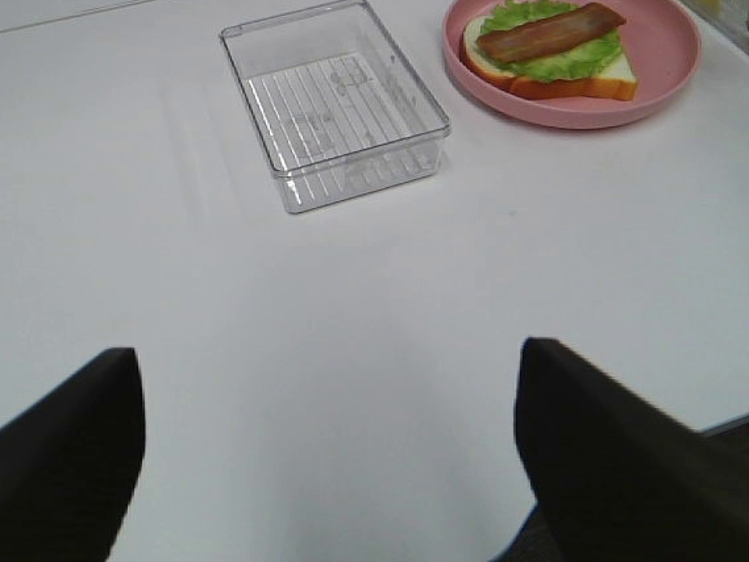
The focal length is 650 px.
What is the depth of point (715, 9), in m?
0.594
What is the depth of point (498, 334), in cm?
40.4
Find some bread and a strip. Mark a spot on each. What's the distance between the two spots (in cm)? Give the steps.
Bread: at (615, 82), depth ≈ 52.3 cm
Strip: at (548, 36), depth ≈ 54.7 cm
Difference in the image plane ≈ 6.3 cm
Depth difference = 54.7 - 52.3 = 2.4 cm
Distance = sqrt(difference in the image plane^2 + depth difference^2) = sqrt(6.3^2 + 2.4^2) = 6.7 cm
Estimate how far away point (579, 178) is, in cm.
48.5
